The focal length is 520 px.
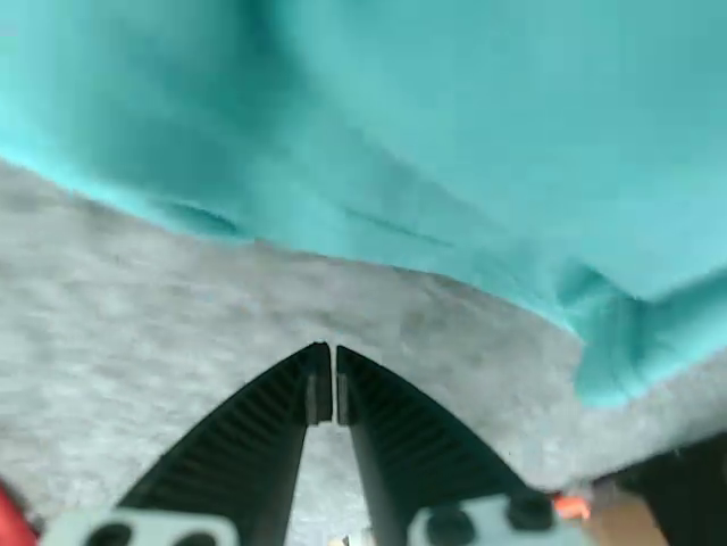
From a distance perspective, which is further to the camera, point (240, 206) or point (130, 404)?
point (130, 404)

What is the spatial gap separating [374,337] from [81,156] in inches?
3.72

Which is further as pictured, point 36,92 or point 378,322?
point 378,322

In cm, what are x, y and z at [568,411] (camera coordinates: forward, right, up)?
(19.6, 8.1, -5.3)

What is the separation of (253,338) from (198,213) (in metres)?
0.054

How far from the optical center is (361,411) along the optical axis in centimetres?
10.9

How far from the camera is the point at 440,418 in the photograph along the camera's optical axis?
102 mm

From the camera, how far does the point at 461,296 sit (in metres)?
0.145

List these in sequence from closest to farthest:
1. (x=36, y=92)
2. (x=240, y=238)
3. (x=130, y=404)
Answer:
(x=36, y=92) → (x=240, y=238) → (x=130, y=404)

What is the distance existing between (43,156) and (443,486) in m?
0.094

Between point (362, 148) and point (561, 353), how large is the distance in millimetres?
106

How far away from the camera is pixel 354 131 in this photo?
0.332 feet

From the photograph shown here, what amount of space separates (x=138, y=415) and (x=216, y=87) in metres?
0.143

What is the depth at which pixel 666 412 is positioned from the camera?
0.658 feet

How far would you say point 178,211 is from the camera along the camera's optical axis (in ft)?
0.376

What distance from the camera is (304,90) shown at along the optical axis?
95 millimetres

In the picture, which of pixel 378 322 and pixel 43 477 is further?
pixel 43 477

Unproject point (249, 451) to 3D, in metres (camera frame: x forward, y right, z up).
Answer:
(0.092, -0.019, -0.032)

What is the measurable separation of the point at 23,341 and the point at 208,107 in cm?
10.9

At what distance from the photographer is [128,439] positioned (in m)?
0.206

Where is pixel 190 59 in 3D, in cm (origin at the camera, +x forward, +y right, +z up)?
(8.8, -2.8, 3.6)

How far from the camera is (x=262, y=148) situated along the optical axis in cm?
10.3

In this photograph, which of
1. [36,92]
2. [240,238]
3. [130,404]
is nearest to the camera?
[36,92]
